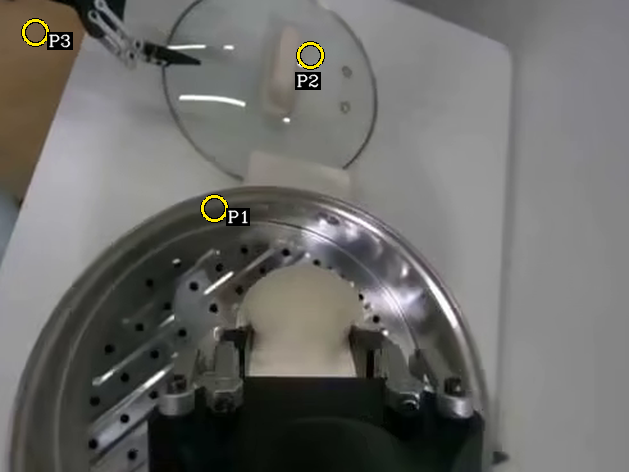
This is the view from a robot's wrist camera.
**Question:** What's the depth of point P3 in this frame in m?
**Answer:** 1.163 meters.

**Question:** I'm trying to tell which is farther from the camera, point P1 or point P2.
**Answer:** Point P2.

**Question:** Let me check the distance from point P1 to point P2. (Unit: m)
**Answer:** 0.384 meters.

